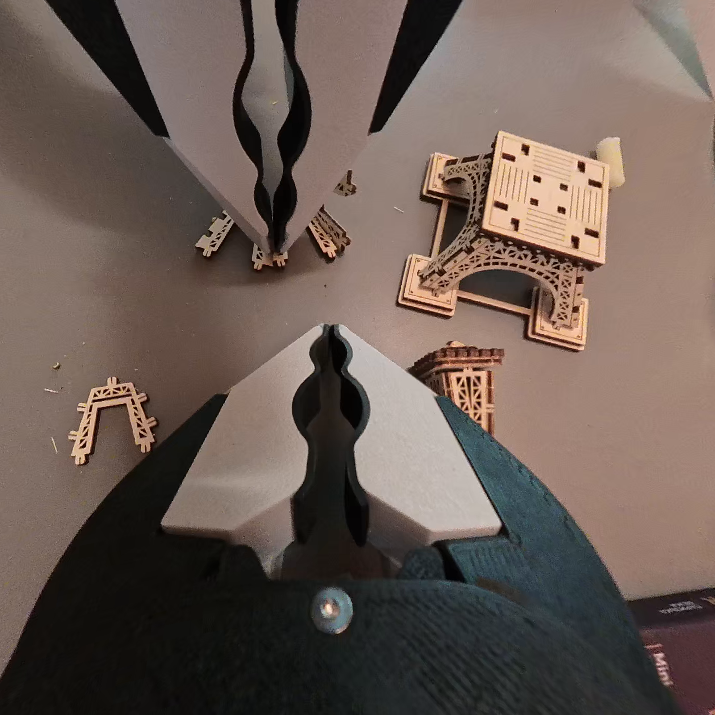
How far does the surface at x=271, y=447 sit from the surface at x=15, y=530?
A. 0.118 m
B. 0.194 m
A. 0.118 m
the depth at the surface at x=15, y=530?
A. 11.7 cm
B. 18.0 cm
A. 11.7 cm
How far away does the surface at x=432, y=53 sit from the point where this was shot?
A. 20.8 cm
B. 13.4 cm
A. 20.8 cm
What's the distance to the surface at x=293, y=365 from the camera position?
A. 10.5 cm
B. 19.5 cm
A. 10.5 cm
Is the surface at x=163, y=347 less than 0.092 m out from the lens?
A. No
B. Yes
A. No
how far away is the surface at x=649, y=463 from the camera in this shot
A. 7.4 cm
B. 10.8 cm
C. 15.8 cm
C. 15.8 cm
